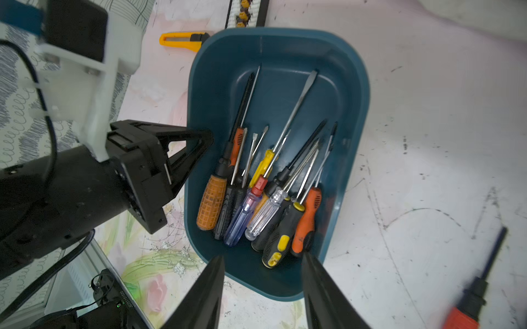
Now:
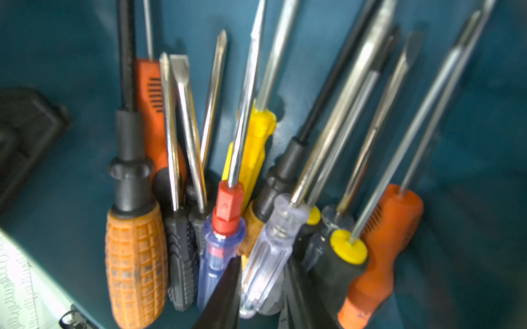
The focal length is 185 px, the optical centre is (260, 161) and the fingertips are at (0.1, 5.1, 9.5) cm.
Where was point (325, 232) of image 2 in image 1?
[291, 203]
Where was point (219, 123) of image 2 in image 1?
[257, 154]
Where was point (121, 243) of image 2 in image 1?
[213, 185]
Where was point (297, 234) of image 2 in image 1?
[281, 203]
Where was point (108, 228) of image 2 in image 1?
[210, 180]
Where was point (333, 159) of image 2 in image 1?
[298, 178]
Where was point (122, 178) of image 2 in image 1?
[221, 163]
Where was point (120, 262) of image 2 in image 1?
[210, 193]
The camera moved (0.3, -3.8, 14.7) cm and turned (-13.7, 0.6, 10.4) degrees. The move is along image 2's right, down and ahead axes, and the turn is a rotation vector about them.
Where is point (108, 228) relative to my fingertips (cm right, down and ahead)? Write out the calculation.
Same point in image 1: (210, 180)
Lens distortion: small
With the camera's turn undone = (210, 180) rotated by (13.7, -0.6, -10.4) degrees = (208, 145)
Parallax in x = 208 - 108 = 100 px
Pixels from centre = 208 - 260 = -52 px
Depth = (focal length * move right - pixels from centre * move ahead) / parallax = (185 * 0.3 - (-52) * 14.7) / 100 = (55.5 - (-764.4)) / 100 = 819.9 / 100 = 8.2 cm
Right of the camera: about -6.8 cm
Down from the camera: about 2.8 cm
From the fingertips = (right, down, depth) - fingertips = (-6.8, 2.8, 8.2) - (0.1, 5.1, 9.5) = (-6.9, -2.3, -1.3) cm
If I closed now, would that point be between the fingertips? no
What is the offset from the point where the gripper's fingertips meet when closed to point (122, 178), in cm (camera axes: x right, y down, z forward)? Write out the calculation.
Same point in image 1: (221, 163)
Lens distortion: small
With the camera's turn undone = (221, 163) rotated by (13.7, -0.6, -10.4) degrees = (215, 126)
Parallax in x = 215 - 122 = 93 px
Pixels from centre = 215 - 260 = -45 px
Depth = (focal length * move right - pixels from centre * move ahead) / parallax = (185 * 0.3 - (-45) * 14.7) / 93 = (55.5 - (-661.5)) / 93 = 717 / 93 = 7.7 cm
Right of the camera = (x - centre x) * depth / focal length = (122 - 260) * 7.7 / 185 = -5.7 cm
Down from the camera = (y - centre y) * depth / focal length = (178 - 161) * 7.7 / 185 = 0.7 cm
From the fingertips = (right, down, depth) - fingertips = (-5.7, 0.7, 7.7) - (0.1, 5.1, 9.5) = (-5.8, -4.4, -1.8) cm
If I closed now, would that point be between the fingertips? no
